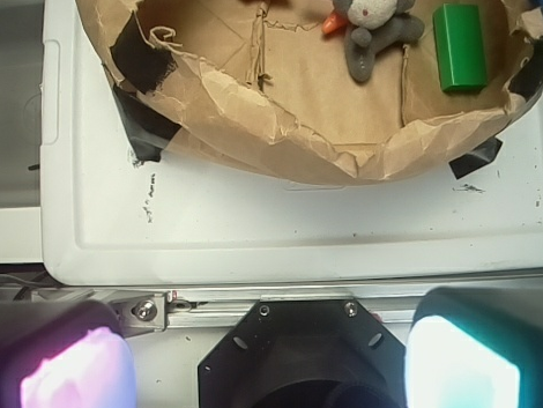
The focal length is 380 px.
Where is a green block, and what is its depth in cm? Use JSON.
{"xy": [459, 47], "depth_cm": 26.2}
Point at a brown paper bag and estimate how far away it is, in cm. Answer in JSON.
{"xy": [252, 120], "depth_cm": 16.0}
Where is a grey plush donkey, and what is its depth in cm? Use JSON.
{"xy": [370, 10], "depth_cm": 23.4}
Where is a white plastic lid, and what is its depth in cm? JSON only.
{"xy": [309, 224], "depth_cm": 27.5}
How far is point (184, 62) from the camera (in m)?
0.158
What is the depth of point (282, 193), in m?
0.277
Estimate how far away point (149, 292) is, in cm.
27.4
